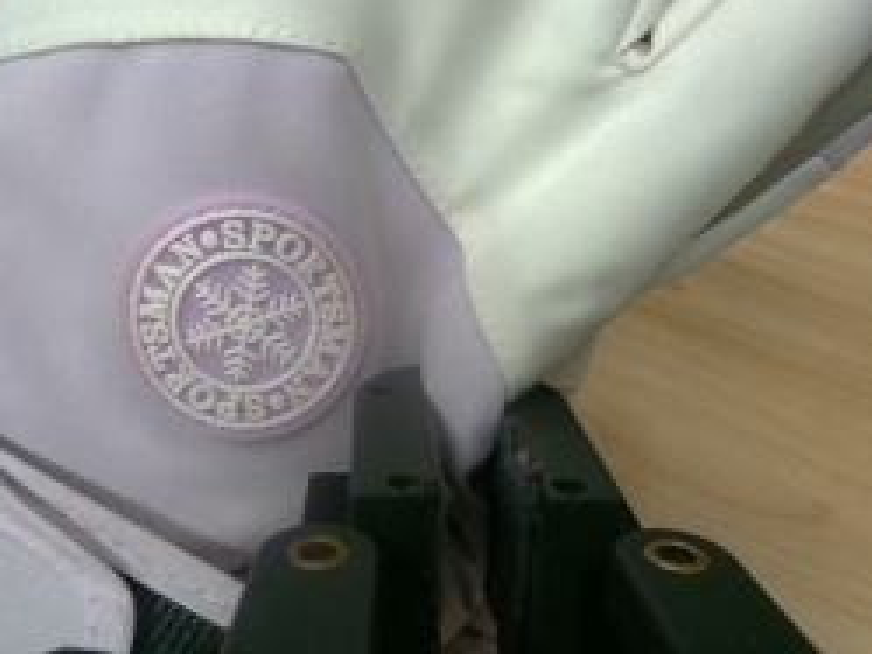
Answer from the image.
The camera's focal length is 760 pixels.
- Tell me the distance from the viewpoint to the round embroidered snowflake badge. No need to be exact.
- 9 centimetres
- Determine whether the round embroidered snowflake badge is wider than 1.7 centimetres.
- Yes
